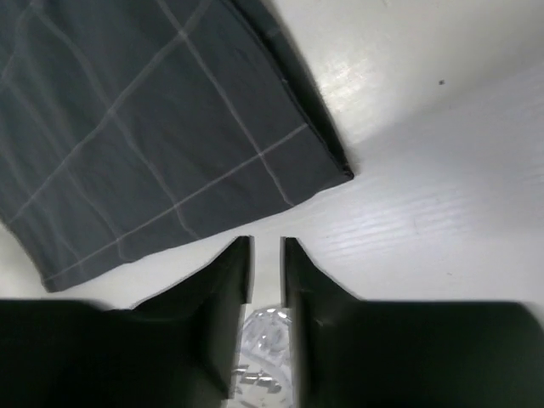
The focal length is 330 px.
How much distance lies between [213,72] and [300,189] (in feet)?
0.296

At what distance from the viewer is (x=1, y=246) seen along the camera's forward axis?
1.576ft

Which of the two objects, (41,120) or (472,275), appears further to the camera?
(41,120)

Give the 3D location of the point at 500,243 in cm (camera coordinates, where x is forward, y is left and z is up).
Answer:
(18.4, -12.3, -2.3)

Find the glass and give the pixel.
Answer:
[268, 341]

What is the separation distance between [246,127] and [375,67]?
83 millimetres

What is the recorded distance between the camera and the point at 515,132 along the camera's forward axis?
0.157m

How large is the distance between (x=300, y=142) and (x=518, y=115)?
108 mm

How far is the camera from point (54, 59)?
0.253m

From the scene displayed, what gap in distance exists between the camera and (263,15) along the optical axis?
0.180 metres

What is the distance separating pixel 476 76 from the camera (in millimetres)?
154

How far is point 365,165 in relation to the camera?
19.6 cm

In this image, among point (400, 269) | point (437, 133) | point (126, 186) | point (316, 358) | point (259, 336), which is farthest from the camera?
point (259, 336)

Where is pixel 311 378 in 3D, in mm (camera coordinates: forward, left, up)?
(62, -6, -33)

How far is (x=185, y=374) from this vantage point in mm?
63

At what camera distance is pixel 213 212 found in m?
0.259

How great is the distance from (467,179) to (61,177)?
350mm

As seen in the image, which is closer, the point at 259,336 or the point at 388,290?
the point at 388,290
